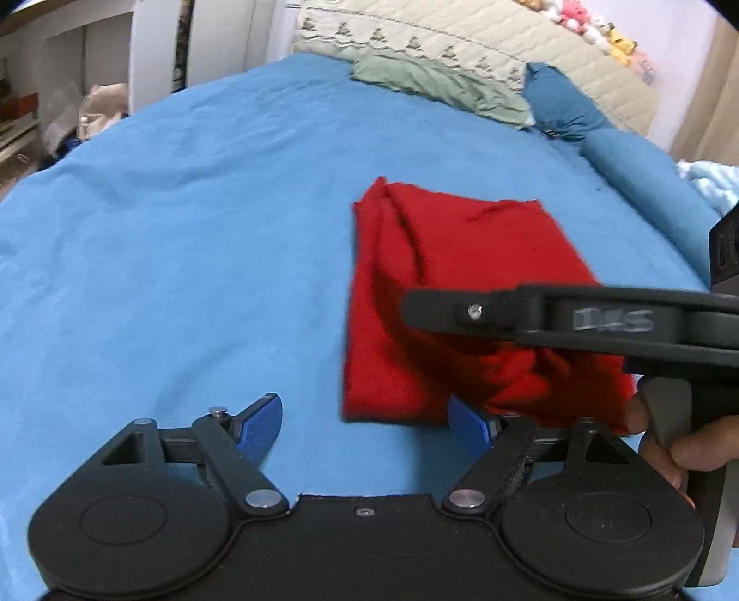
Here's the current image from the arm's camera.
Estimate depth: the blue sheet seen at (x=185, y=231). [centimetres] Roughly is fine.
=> Looks like 22 cm.
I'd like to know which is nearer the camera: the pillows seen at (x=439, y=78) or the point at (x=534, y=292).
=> It's the point at (x=534, y=292).
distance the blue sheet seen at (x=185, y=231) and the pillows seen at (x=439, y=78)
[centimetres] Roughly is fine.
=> approx 104 cm
